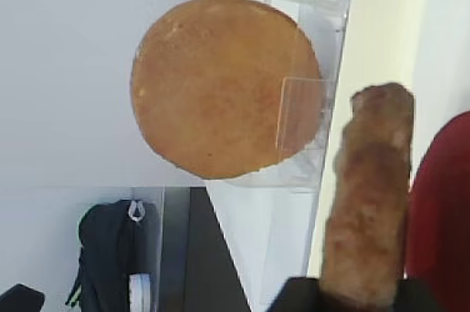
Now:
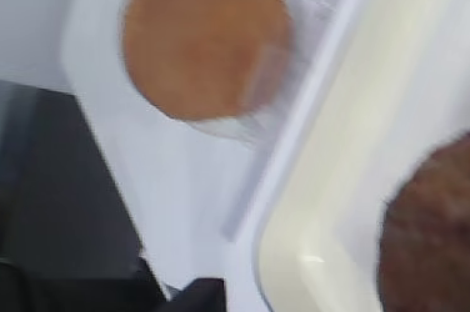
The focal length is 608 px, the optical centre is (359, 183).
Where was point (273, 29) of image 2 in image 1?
[290, 59]
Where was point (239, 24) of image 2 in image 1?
[250, 62]
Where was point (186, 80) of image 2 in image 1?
[211, 135]
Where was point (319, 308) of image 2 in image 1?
out of view
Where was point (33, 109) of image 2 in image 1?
[187, 208]
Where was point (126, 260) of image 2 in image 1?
out of view
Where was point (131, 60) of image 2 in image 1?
[147, 126]
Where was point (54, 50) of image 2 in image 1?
hidden
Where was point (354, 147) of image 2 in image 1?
hidden
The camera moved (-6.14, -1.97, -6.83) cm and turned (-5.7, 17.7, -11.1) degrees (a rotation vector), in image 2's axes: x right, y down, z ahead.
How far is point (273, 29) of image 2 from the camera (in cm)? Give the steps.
In image 1: (290, 59)
Lens distortion: small
Corrected for the turn = (290, 59) rotated by (5.7, -17.7, 11.1) degrees = (118, -51)
Disparity in x = 118 - 273 = -155 px
Pixels from centre = 118 - 359 = -241 px
Depth = (focal length * move right - pixels from centre * move ahead) / disparity = (608 * (-6.14) - (-241) * (-6.83)) / (-155) = (-3733.12 - 1646.03) / (-155) = -5379.15 / (-155) = 34.7 cm
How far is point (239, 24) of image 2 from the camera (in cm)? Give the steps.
In image 1: (250, 62)
Lens distortion: small
Corrected for the turn = (250, 62) rotated by (5.7, -17.7, 11.1) degrees = (69, -61)
Disparity in x = 69 - 239 = -170 px
Pixels from centre = 69 - 359 = -290 px
Depth = (focal length * move right - pixels from centre * move ahead) / disparity = (608 * (-6.14) - (-290) * (-6.83)) / (-170) = (-3733.12 - 1980.7) / (-170) = -5713.82 / (-170) = 33.6 cm
